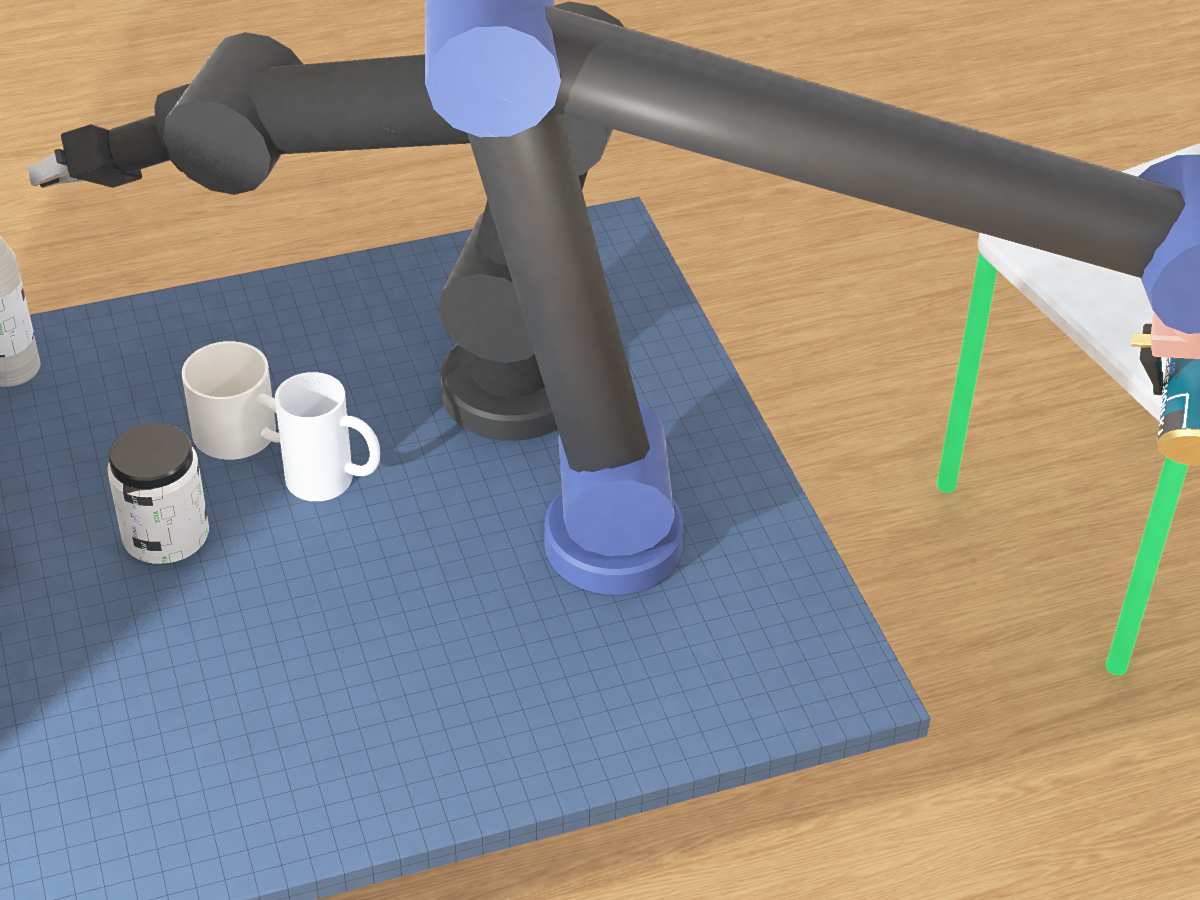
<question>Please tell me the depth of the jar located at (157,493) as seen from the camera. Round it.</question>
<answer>1.9 meters</answer>
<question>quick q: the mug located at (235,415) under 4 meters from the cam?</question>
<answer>yes</answer>
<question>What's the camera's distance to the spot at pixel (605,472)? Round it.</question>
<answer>1.9 meters</answer>
